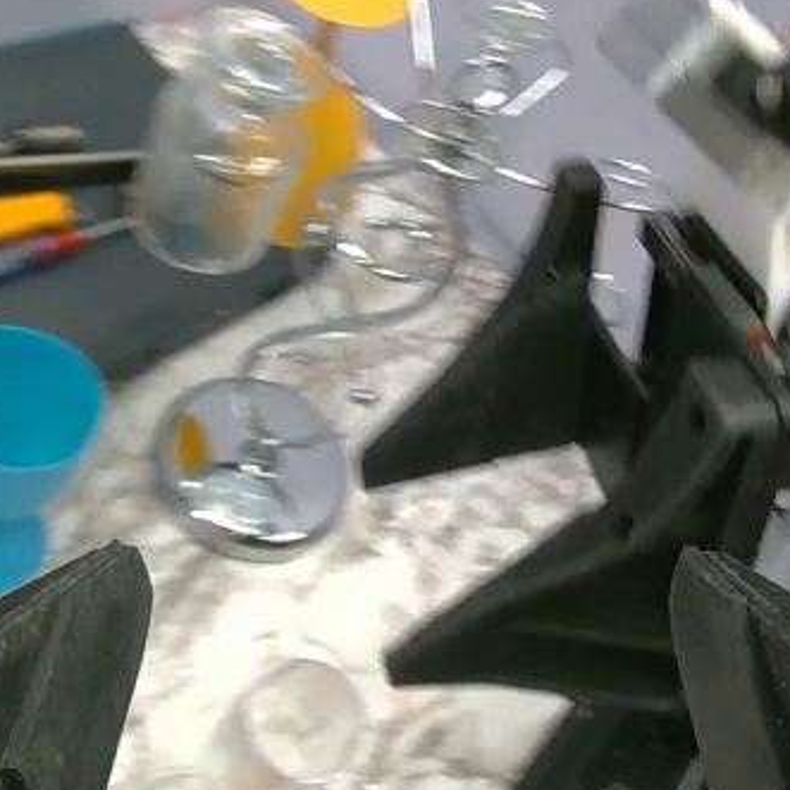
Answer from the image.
The distance from the fingertips to the blue cup at x=8, y=404 is 42.8 centimeters.
